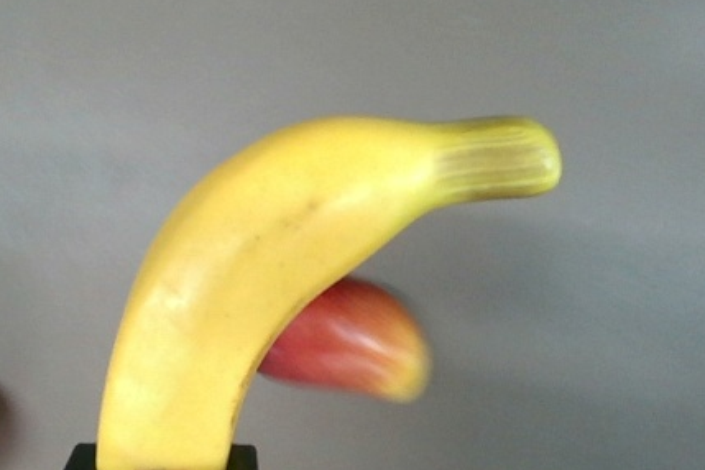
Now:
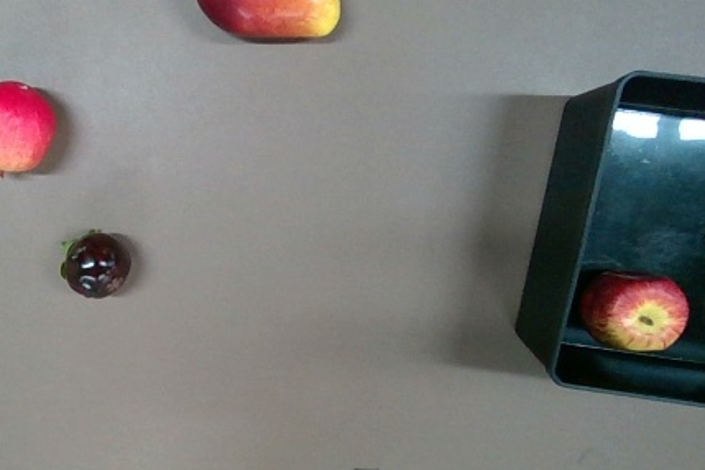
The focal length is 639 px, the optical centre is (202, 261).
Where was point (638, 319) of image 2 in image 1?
out of view
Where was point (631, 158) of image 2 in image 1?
out of view
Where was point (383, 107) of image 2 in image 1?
out of view
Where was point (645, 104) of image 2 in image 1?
out of view
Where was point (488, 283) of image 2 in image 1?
out of view
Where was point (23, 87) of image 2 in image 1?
out of view
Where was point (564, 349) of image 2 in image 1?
out of view
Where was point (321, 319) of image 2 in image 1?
out of view
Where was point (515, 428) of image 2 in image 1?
out of view
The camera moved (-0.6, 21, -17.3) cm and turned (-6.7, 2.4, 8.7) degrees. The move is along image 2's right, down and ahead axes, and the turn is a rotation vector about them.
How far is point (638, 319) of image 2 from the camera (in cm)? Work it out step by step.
Same point in image 1: out of view, so can't triangulate
Depth ≈ 50.6 cm
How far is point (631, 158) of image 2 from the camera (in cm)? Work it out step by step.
Same point in image 1: out of view, so can't triangulate
Depth ≈ 55.5 cm
